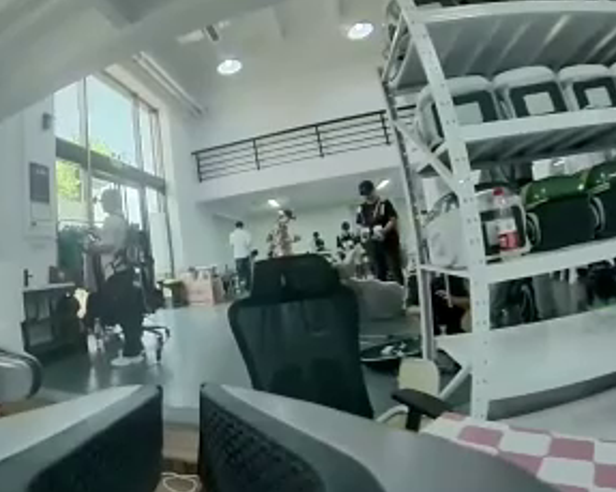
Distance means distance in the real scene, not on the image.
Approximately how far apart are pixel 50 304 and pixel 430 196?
281.90 inches

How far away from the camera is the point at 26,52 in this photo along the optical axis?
1.55 m

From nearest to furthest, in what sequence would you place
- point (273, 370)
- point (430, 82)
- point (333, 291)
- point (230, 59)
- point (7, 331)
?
point (430, 82)
point (273, 370)
point (333, 291)
point (7, 331)
point (230, 59)

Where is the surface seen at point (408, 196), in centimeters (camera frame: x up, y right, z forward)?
(22.6, 48.1, 159.8)

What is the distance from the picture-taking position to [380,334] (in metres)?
2.92

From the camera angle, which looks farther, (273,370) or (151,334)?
(151,334)

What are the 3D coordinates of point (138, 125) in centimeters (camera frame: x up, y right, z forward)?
(226.2, -299.9, 513.4)

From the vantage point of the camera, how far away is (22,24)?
1.30m

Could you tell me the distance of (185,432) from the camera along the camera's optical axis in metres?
1.64

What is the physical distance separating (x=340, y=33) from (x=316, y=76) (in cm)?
112.4

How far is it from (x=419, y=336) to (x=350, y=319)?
4.354ft

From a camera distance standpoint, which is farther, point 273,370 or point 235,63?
point 235,63

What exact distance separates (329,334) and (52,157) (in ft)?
12.12

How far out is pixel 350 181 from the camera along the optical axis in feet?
21.23

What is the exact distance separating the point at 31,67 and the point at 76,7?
691mm

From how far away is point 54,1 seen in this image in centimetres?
126.7

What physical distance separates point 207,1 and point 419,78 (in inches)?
49.18

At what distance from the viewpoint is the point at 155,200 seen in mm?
5304

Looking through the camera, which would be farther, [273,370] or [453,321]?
[453,321]

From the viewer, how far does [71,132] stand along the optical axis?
3.50m

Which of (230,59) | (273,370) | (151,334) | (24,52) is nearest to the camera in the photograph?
(273,370)

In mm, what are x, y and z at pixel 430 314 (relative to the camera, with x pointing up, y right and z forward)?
(-318, 582, 1591)

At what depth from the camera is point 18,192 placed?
7.762ft
